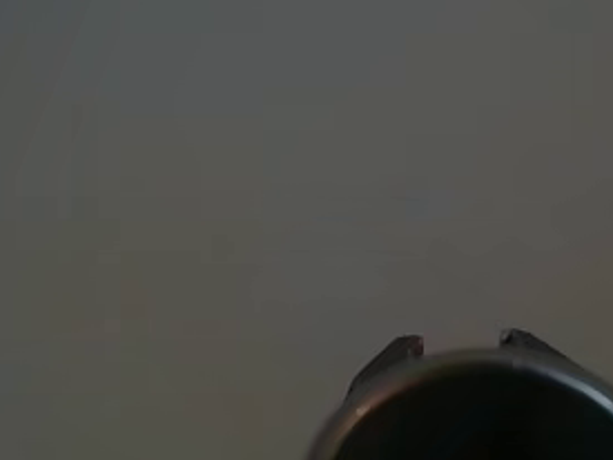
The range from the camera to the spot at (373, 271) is 42 centimetres.
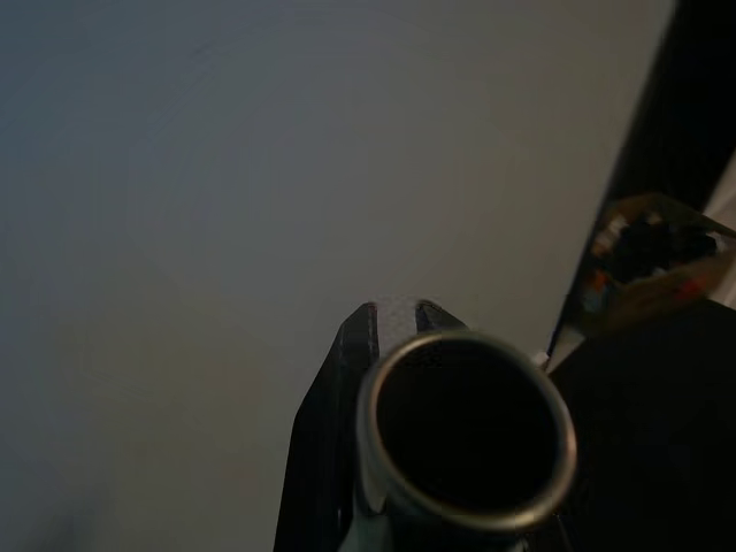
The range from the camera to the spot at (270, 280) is 31 centimetres.
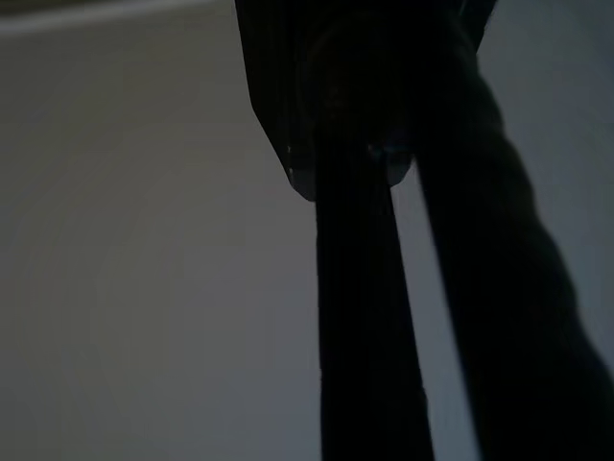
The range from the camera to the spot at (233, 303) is 40 centimetres.
